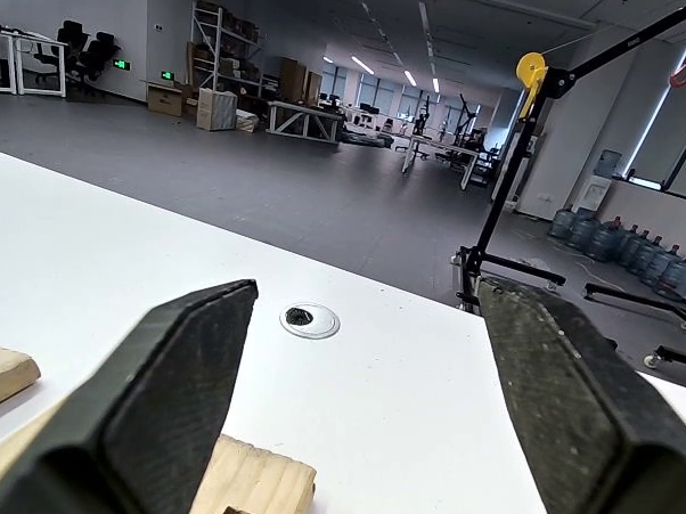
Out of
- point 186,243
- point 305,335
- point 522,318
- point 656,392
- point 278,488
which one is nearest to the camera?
point 656,392

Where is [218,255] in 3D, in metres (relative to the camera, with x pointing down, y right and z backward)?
(-0.001, -0.155, -0.435)

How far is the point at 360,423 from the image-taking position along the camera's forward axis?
0.251 metres

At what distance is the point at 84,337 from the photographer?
0.271 meters

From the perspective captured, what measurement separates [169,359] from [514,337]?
0.070 metres

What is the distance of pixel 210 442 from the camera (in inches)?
2.99

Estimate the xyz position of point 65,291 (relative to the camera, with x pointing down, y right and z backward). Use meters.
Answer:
(0.031, -0.248, -0.316)

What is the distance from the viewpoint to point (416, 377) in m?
0.307

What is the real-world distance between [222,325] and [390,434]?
0.210m

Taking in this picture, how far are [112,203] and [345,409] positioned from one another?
454mm

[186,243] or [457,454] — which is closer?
[457,454]

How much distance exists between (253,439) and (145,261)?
0.842 ft

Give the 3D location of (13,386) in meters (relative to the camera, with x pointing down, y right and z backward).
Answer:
(0.077, -0.194, -0.204)

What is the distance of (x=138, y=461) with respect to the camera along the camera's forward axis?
54mm

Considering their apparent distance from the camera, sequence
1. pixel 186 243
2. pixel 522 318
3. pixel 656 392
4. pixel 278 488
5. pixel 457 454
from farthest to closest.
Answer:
pixel 186 243 > pixel 457 454 > pixel 278 488 > pixel 522 318 > pixel 656 392

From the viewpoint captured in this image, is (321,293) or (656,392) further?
(321,293)

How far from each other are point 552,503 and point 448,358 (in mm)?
296

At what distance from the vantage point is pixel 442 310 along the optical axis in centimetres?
43.0

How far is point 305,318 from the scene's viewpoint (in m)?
0.354

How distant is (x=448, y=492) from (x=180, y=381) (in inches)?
8.74

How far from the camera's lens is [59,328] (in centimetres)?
27.4

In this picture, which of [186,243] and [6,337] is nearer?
[6,337]

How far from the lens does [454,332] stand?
1.283 ft
